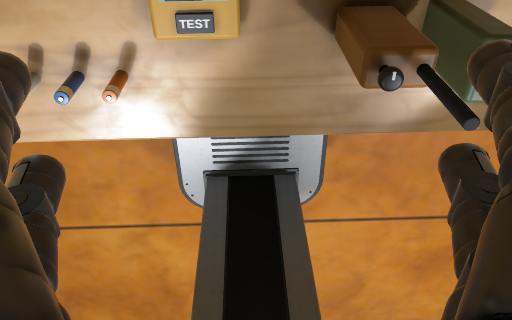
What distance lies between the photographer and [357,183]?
1632 millimetres

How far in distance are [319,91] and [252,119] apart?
0.080m

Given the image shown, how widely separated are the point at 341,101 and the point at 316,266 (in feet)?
5.208

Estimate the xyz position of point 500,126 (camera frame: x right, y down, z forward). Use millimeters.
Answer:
(55, -8, 93)

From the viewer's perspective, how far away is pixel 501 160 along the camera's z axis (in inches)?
3.47

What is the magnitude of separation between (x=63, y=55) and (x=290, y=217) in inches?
31.15

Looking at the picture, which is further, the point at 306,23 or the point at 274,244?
the point at 274,244

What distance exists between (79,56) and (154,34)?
3.65 inches

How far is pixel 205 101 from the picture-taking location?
0.444 meters

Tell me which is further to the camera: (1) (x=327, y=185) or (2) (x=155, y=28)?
(1) (x=327, y=185)

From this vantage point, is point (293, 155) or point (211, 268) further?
point (293, 155)

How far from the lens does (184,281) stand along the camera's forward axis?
1.955m

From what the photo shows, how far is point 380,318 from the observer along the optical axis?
7.158ft

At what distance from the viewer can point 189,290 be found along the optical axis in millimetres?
1996

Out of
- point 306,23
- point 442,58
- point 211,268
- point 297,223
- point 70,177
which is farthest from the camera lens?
point 70,177

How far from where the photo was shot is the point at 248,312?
0.866 meters

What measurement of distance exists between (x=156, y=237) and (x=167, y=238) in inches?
1.86

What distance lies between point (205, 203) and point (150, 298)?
1.107 metres

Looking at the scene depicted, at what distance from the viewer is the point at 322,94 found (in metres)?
0.443

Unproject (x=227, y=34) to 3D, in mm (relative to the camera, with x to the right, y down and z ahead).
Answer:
(-26, -115, 374)

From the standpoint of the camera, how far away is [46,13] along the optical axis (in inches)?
15.16

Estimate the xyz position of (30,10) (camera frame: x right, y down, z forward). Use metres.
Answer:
(-0.211, -0.140, 0.383)

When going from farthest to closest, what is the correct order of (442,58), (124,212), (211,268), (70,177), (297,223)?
1. (124,212)
2. (70,177)
3. (297,223)
4. (211,268)
5. (442,58)
